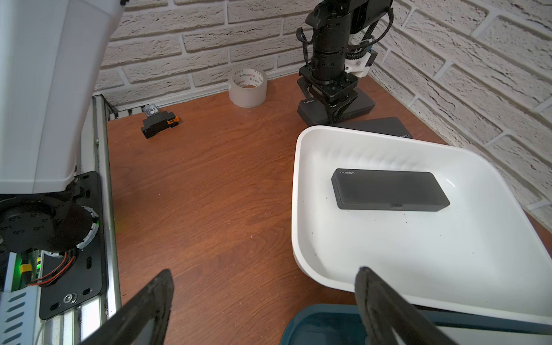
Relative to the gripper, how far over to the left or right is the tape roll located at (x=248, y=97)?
left by 0.048 m

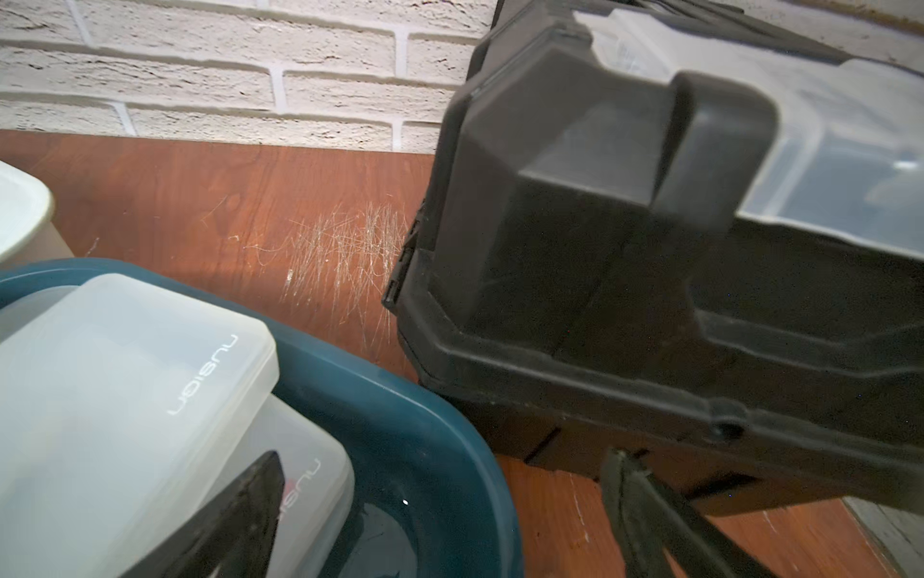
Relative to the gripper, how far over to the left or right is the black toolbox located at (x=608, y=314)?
right by 0.043 m

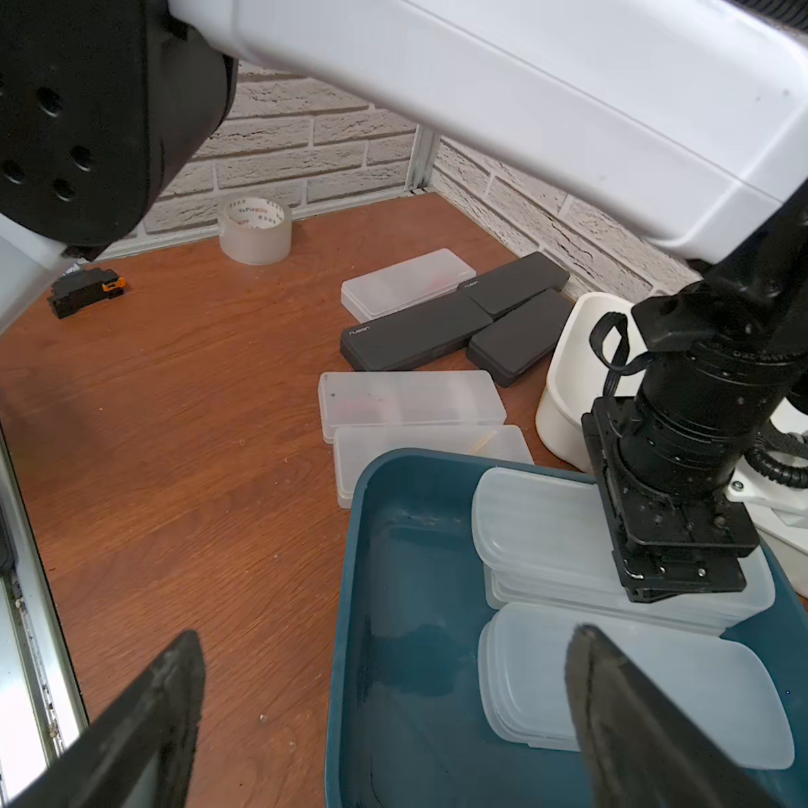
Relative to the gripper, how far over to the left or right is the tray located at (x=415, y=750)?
right by 0.015 m

